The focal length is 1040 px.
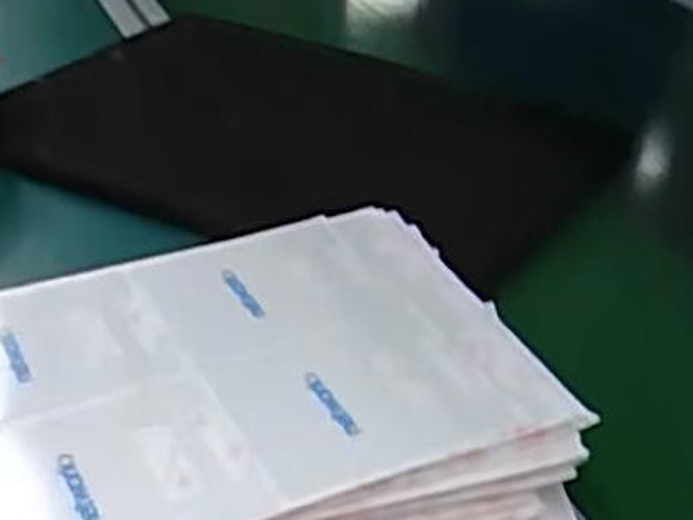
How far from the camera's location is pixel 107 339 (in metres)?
0.393

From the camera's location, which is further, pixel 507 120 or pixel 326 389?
pixel 507 120

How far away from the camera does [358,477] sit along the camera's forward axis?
33.1cm

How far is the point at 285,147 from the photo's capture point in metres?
0.749

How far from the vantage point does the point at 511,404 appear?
0.368 m

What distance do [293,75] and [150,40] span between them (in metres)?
0.109

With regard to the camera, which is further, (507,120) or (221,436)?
(507,120)

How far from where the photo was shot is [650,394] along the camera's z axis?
79.4cm

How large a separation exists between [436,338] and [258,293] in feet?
0.252

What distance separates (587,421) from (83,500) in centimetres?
17.2

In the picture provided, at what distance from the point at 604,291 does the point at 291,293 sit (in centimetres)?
39.3

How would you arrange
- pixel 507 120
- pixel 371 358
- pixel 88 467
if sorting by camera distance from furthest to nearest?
pixel 507 120 > pixel 371 358 > pixel 88 467

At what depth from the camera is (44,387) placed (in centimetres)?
37.3

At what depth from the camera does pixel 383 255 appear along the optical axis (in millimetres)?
441

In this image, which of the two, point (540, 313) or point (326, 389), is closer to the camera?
point (326, 389)

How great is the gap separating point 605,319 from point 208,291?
16.84 inches

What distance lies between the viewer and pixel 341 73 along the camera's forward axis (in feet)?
2.384

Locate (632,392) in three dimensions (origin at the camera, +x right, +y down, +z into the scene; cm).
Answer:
(22.0, 10.3, 79.7)

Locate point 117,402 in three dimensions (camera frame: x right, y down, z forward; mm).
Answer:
(-81, 50, 364)

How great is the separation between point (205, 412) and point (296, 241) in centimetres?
12.1

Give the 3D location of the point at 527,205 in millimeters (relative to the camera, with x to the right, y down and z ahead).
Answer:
(130, -39, 755)

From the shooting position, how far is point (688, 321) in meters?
0.769

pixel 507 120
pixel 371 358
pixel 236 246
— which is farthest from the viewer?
pixel 507 120
